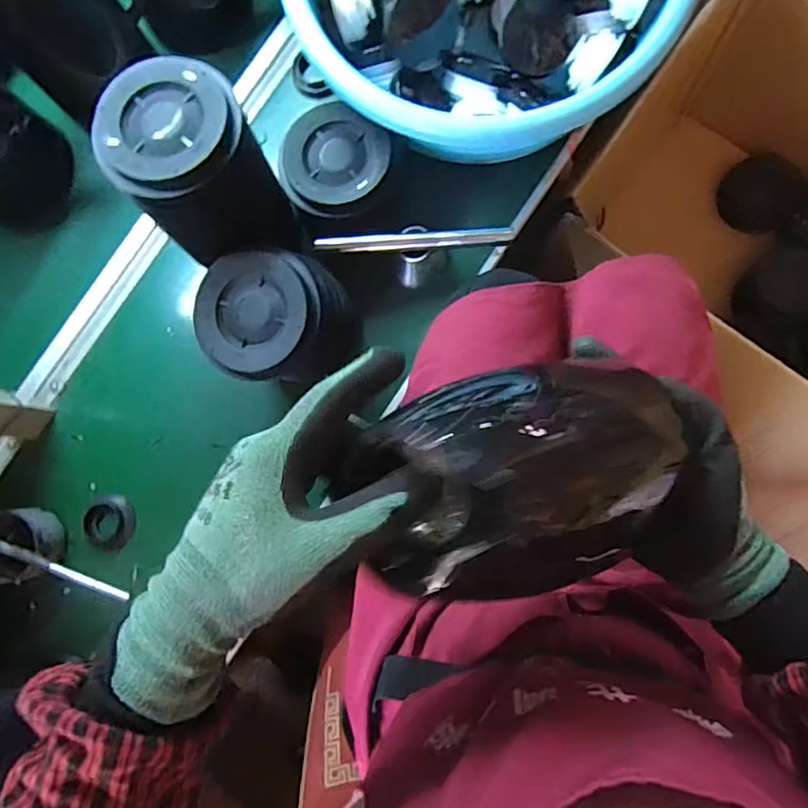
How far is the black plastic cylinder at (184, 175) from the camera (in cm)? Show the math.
Endpoints: (134, 64), (230, 253)
Real size ≈ 19.4 cm
Size in the image = sqrt((230 - 134)^2 + (253 - 64)^2) = 212 px
Focal length ≈ 570 px
Depth = focal length * real size / size in the image = 570 * 19.4 / 212 = 52.2 cm
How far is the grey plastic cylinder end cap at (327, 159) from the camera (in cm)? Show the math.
Endpoints: (335, 101), (335, 218)
Real size ≈ 11.3 cm
Size in the image = 218 - 101 = 117 px
Depth = focal length * real size / size in the image = 570 * 11.3 / 117 = 55.1 cm
